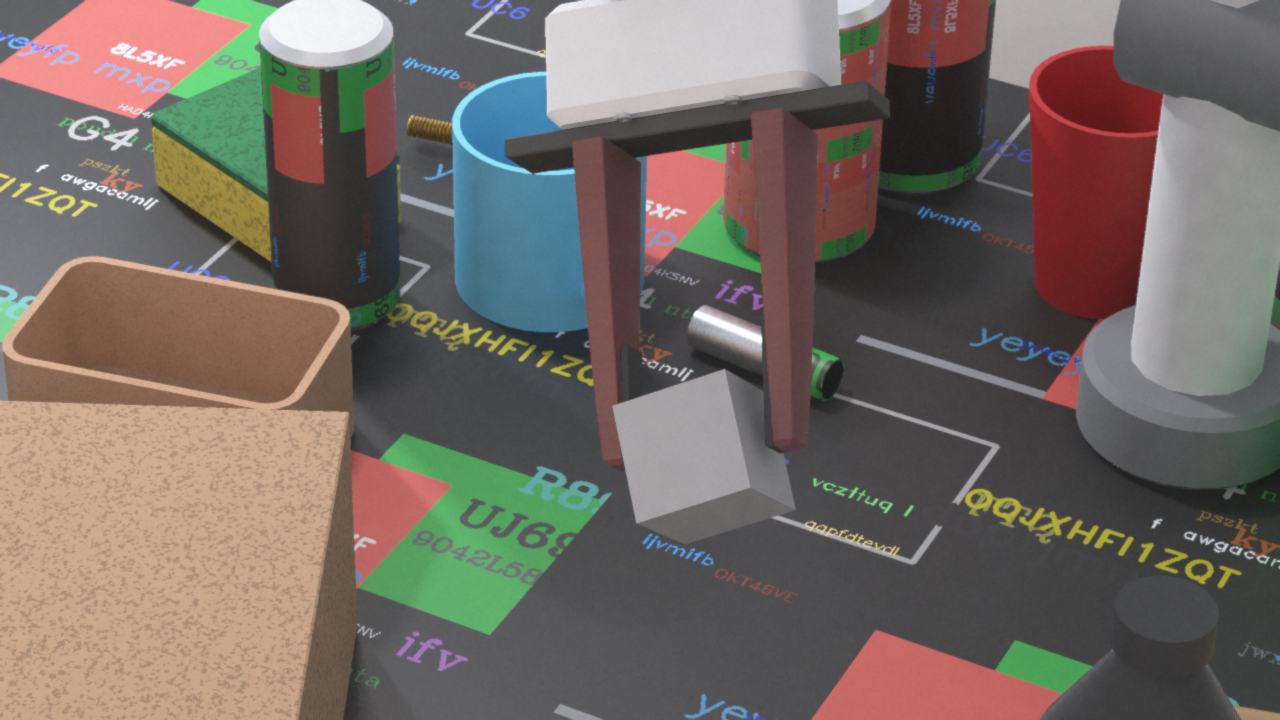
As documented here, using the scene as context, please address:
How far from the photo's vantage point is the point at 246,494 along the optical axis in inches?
44.76

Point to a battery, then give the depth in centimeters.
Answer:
(746, 348), 135.7 centimeters

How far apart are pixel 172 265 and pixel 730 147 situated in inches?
9.54

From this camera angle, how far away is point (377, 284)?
54.14 inches

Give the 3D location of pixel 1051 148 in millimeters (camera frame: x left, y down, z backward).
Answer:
(-167, -86, -1360)

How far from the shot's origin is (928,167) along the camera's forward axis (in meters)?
1.466

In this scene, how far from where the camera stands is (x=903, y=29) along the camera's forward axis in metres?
1.426

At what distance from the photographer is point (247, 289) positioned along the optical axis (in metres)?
1.315

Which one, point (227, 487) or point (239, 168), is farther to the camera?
point (239, 168)

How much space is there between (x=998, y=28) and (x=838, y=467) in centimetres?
46.5

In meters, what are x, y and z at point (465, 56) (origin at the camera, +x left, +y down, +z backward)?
(0.082, -0.142, -1.568)

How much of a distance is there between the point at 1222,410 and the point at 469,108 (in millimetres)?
335

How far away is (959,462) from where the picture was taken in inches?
52.03

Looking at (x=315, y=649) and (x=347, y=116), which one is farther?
(x=347, y=116)

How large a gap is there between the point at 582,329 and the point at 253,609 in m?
0.333

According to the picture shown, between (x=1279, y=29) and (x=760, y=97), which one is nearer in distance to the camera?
(x=760, y=97)

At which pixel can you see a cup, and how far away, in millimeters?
[1090, 180], 1357 millimeters

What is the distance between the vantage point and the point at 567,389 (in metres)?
1.356

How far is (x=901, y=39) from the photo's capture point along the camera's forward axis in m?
1.429
